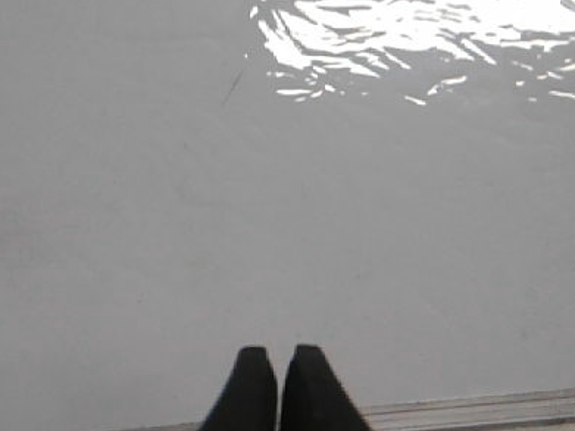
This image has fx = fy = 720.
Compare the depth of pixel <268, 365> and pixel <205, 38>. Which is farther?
pixel <205, 38>
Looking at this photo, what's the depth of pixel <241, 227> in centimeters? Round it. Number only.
26
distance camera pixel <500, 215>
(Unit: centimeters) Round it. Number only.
27
